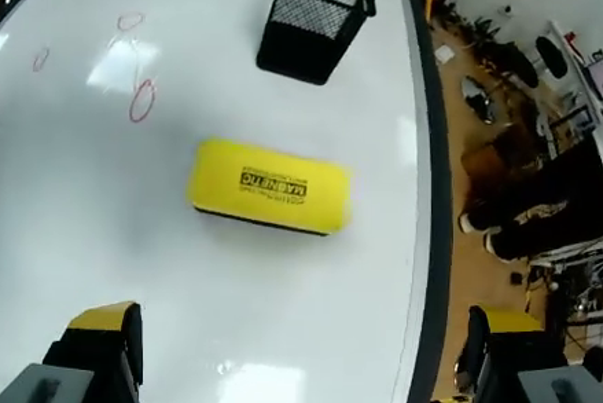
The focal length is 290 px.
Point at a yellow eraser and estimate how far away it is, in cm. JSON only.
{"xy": [241, 180], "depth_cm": 18.9}
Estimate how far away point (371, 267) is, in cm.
22.4
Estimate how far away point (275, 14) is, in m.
0.20
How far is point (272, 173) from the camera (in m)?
0.20
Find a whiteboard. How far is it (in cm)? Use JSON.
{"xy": [107, 231], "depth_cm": 17.2}
